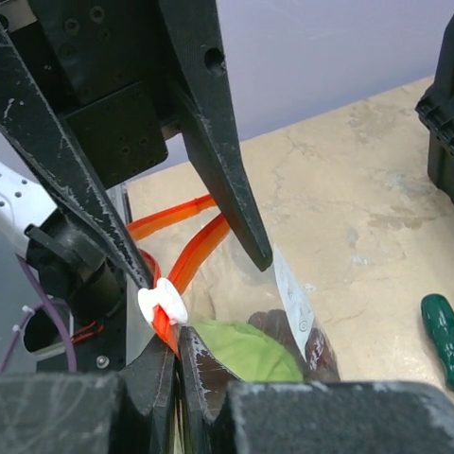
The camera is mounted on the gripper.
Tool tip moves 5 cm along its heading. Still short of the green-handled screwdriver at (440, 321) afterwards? Yes
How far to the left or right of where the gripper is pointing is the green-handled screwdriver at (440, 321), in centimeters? Estimate: 23.2 cm right.
